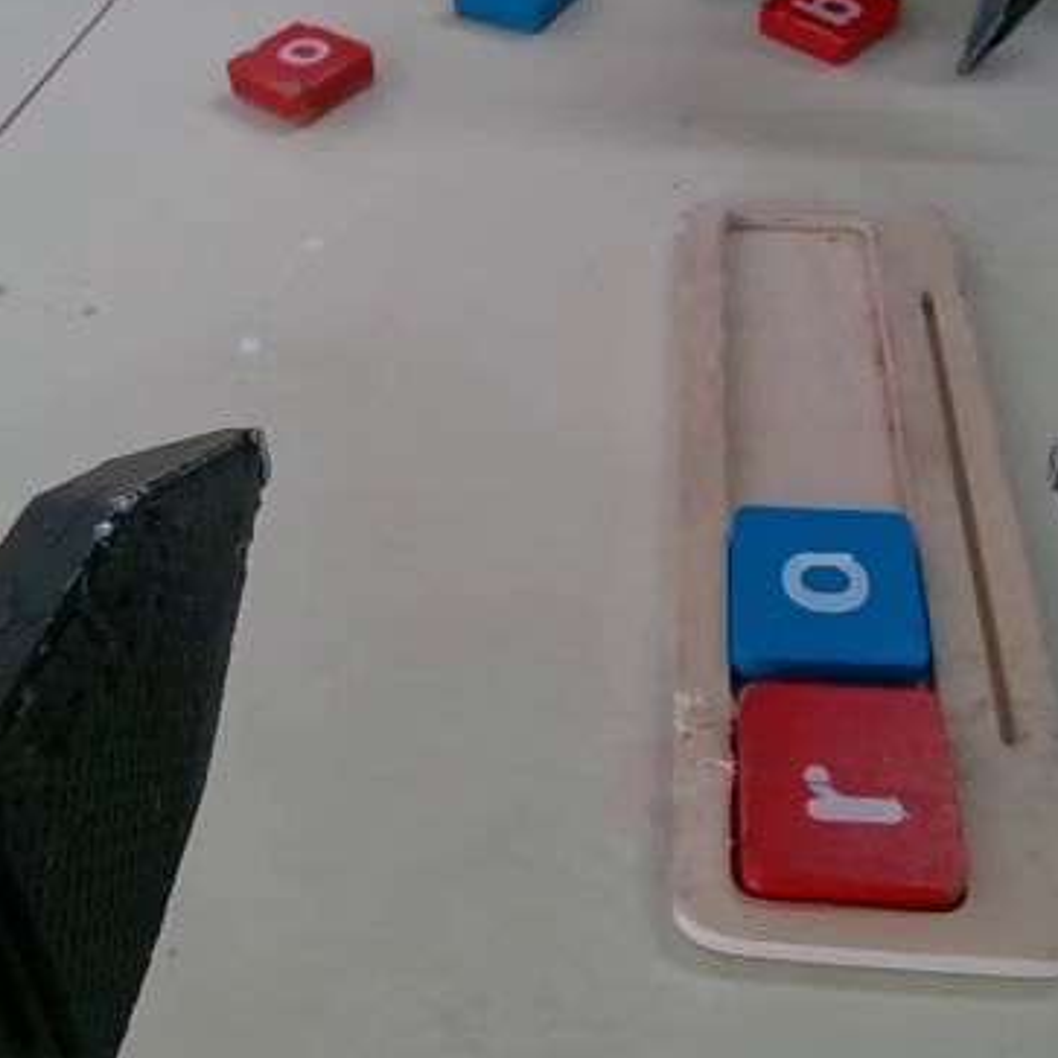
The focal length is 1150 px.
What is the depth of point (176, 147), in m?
0.301
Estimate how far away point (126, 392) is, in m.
0.239
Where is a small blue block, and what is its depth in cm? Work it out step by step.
Location: (826, 596)
Edge pixels: (730, 596), (922, 596)
Size in pixels = 922 − 730 = 192 px
Physical size ≈ 3.2 cm
Distance from the camera = focal length × physical size / size in pixels = 1150 × 3.2 / 192 = 19.2 cm
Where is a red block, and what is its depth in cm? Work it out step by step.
Location: (843, 765)
Edge pixels: (738, 795), (954, 795)
Size in pixels = 954 − 738 = 216 px
Physical size ≈ 3.1 cm
Distance from the camera = focal length × physical size / size in pixels = 1150 × 3.1 / 216 = 16.5 cm
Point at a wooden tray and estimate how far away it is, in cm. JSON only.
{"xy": [832, 377], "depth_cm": 23.1}
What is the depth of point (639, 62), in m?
0.324
